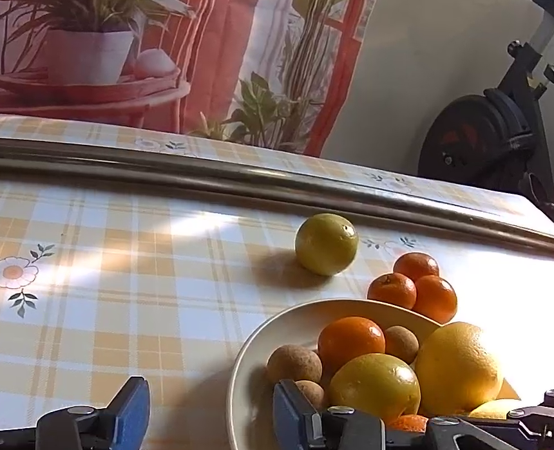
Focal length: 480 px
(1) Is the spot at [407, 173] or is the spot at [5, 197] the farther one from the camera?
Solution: the spot at [407, 173]
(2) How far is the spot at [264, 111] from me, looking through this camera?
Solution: 0.995 m
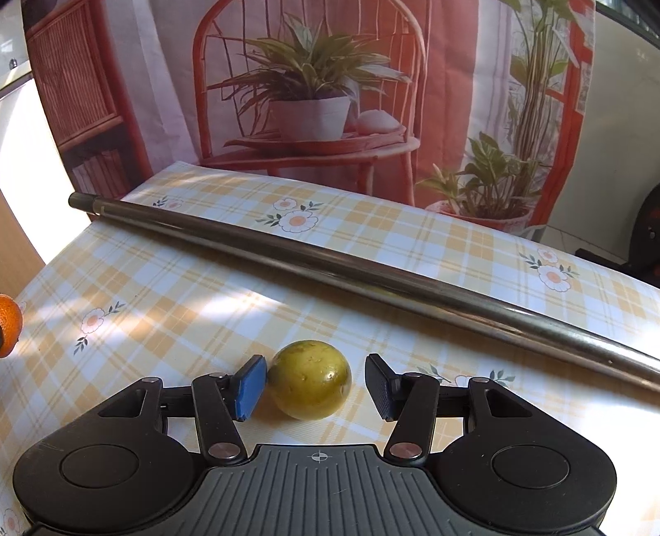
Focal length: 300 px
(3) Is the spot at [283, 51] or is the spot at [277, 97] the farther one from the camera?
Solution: the spot at [277, 97]
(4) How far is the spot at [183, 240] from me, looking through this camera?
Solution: 0.307 m
